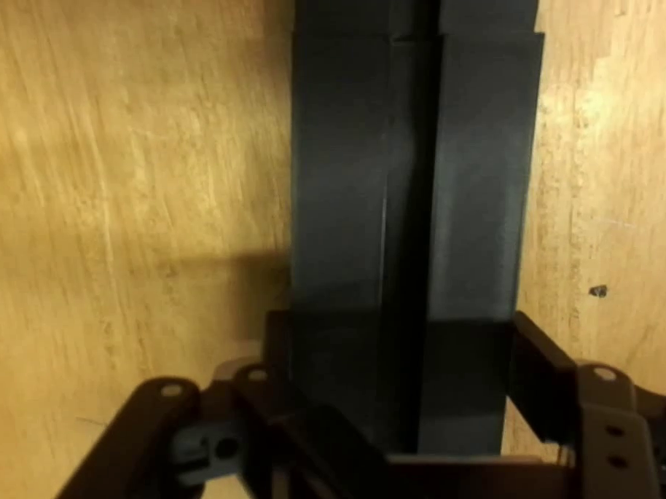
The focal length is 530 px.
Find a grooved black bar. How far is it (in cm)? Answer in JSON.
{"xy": [490, 70], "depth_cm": 13.1}
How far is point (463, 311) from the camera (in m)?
0.147
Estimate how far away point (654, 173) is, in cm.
16.6
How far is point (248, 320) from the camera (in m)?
0.182
